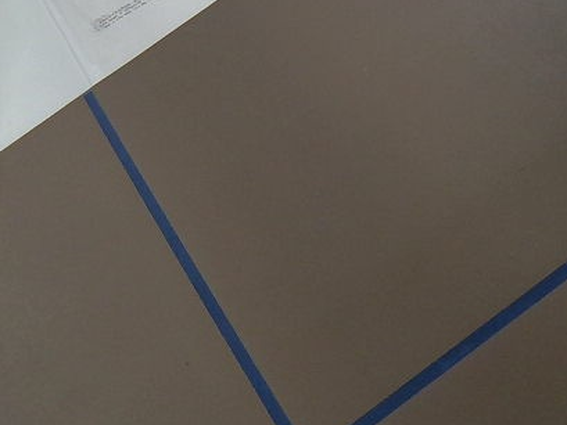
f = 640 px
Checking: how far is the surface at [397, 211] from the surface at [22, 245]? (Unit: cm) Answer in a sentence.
The 3D distance between the surface at [397, 211] and the surface at [22, 245] comes to 33.4 cm.
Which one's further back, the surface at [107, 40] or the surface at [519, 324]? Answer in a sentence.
Measured from the camera, the farther of the surface at [107, 40] and the surface at [519, 324] is the surface at [107, 40].
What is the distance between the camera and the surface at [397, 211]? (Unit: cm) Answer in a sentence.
Relative to the camera, the surface at [397, 211] sits at a depth of 51.0 cm.
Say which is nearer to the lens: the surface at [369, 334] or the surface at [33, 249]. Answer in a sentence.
Of the two, the surface at [369, 334] and the surface at [33, 249], the one nearest the camera is the surface at [369, 334].
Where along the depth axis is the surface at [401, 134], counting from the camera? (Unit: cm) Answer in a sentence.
Relative to the camera, the surface at [401, 134] sits at a depth of 53.1 cm.
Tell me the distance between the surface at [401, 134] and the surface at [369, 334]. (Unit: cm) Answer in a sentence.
As the crow flies, the surface at [401, 134] to the surface at [369, 334] is 16.6 cm.
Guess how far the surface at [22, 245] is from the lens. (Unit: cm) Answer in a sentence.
The distance from the camera to the surface at [22, 245] is 59.0 cm.
